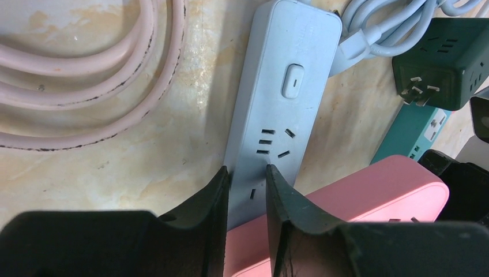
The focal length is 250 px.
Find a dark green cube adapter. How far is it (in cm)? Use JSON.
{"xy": [442, 68], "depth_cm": 19.9}
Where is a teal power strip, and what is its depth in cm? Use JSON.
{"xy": [420, 121], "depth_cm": 25.9}
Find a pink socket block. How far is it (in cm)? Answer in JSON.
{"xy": [392, 190], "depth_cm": 13.3}
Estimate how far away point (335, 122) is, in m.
0.220
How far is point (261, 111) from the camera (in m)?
0.131
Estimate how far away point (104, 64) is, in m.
0.104
